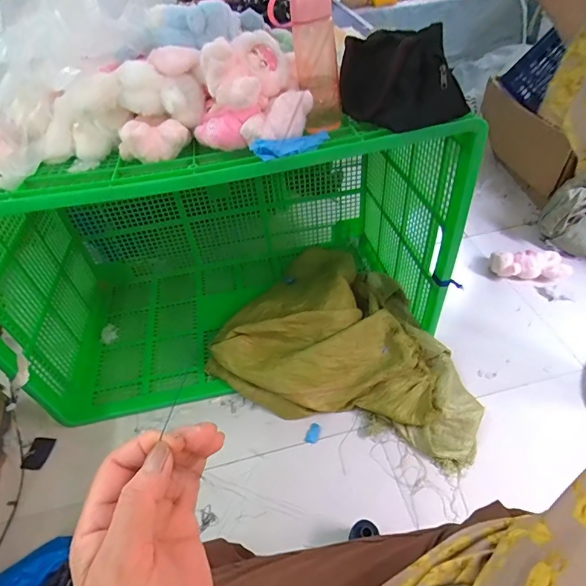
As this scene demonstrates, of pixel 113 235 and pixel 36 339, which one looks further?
pixel 113 235

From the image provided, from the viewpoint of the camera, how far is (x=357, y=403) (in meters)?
1.034

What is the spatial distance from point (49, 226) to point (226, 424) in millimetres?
776

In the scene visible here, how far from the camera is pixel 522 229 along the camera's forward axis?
4.993 feet

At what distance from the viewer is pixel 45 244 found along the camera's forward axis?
44.80 inches

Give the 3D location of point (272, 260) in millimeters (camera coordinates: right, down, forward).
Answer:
(-79, -123, 1517)

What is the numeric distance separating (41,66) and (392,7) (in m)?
2.162

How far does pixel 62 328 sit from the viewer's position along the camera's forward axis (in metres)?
1.145

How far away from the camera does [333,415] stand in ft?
3.396

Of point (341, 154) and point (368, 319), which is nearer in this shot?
point (341, 154)

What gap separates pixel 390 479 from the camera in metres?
0.926

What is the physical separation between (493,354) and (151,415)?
981 mm

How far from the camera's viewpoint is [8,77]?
2.010 ft

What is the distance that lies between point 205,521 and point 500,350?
91.7 cm

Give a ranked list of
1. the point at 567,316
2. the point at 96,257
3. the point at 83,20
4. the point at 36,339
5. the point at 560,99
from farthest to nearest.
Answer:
the point at 96,257 > the point at 567,316 > the point at 36,339 > the point at 83,20 > the point at 560,99

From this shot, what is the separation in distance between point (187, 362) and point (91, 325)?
37.4 centimetres

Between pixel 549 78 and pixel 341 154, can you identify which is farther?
pixel 549 78

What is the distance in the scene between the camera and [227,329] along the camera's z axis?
3.756 feet

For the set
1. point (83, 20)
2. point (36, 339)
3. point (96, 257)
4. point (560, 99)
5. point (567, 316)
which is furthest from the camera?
point (96, 257)

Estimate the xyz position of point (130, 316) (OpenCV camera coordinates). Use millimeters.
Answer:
(-540, 79, 1320)

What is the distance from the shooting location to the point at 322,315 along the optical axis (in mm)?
1048

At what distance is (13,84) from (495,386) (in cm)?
125.5

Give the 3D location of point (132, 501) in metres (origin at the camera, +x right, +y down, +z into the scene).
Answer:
(-0.085, 0.110, 0.210)
